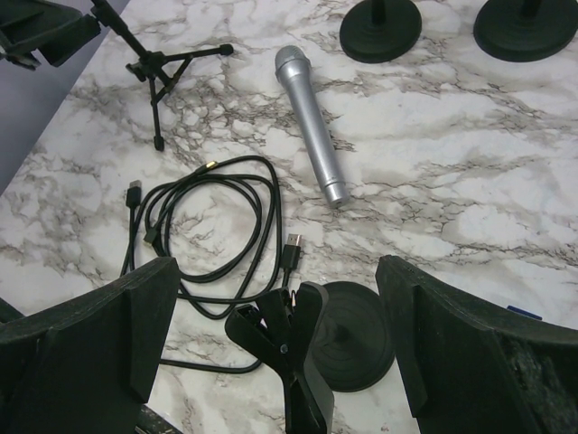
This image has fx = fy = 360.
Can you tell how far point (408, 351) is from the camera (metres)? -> 0.12 m
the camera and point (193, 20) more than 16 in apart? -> Yes
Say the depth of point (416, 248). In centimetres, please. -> 38 cm
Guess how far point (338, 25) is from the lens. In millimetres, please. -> 517 mm
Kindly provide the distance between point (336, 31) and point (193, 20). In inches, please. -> 10 in
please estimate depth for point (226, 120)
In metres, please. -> 0.52 m
